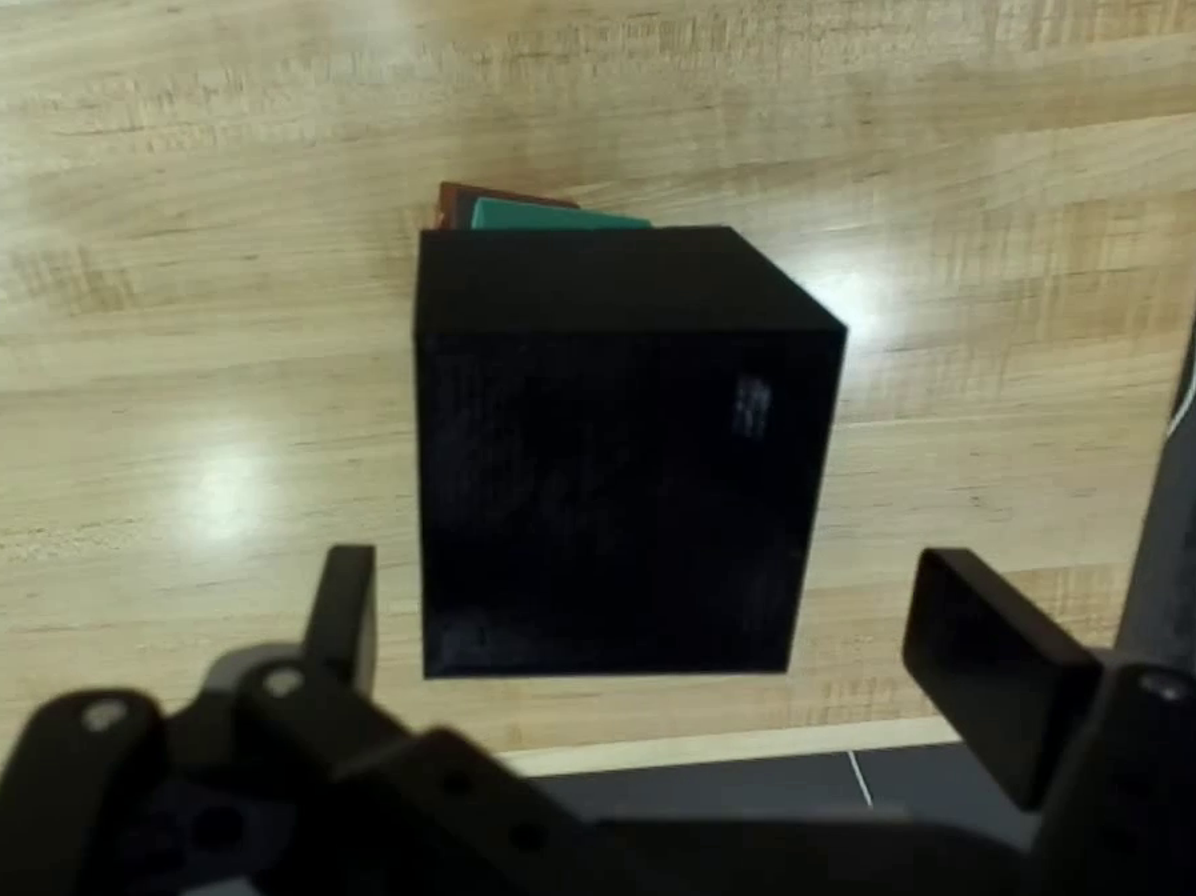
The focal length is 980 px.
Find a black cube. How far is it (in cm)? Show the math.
Position in the image: (607, 502)
Edges: (416, 432), (830, 432)
Size in the image = 830 − 416 = 414 px
Physical size ≈ 6.2 cm
Distance from the camera = focal length × physical size ÷ size in the image = 980 × 6.2 ÷ 414 = 14.7 cm
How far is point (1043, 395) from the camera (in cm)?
37.5
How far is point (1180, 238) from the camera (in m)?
0.346
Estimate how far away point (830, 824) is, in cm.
9.2
